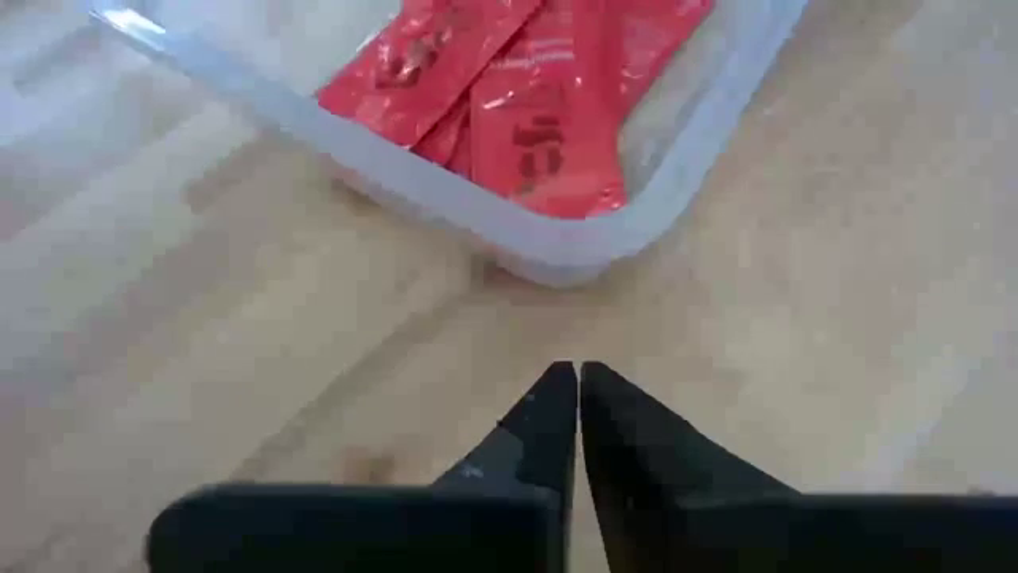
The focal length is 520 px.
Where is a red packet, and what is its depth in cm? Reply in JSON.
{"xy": [546, 118], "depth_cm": 18.7}
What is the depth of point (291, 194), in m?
0.196
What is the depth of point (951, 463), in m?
0.150
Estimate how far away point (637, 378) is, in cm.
16.4
